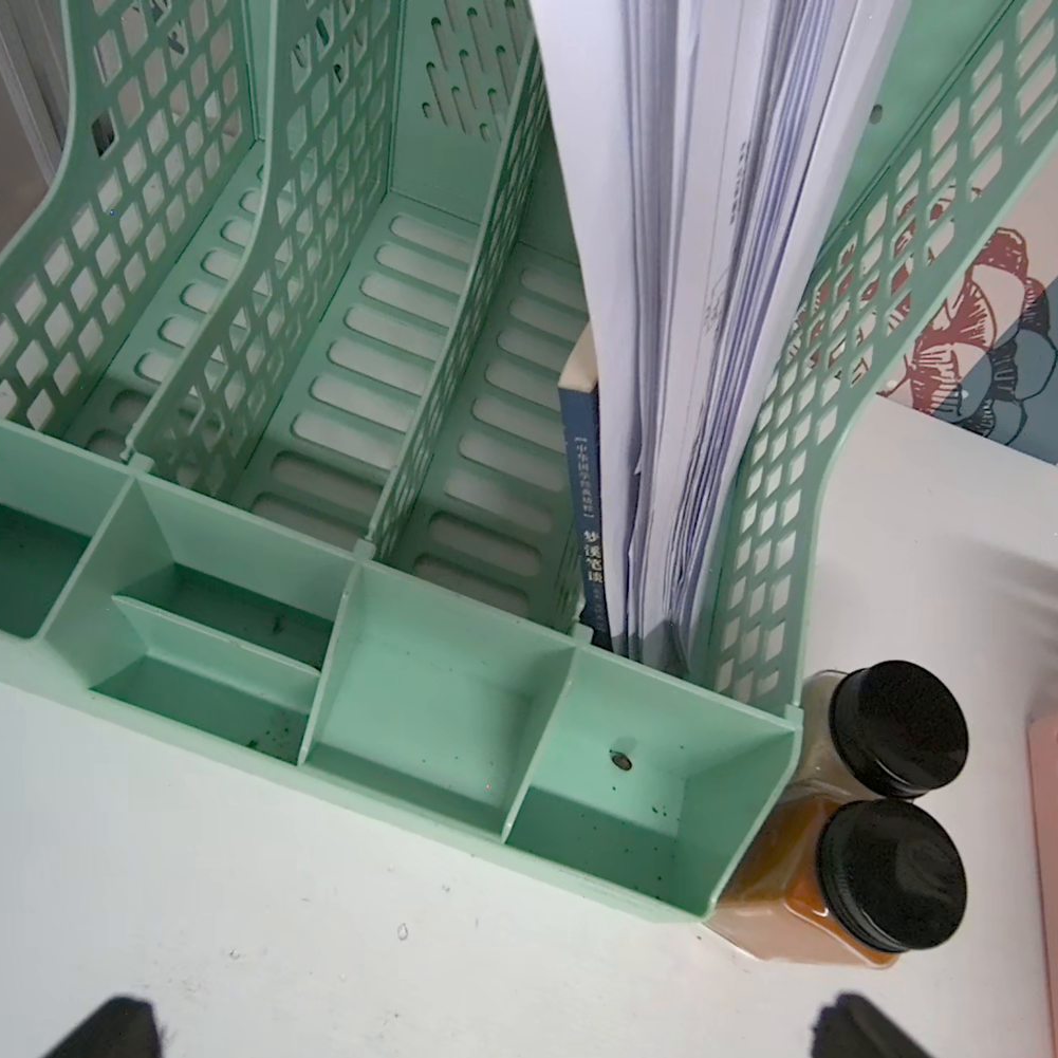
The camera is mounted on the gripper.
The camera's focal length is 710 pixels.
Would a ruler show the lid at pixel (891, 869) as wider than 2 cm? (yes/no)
yes
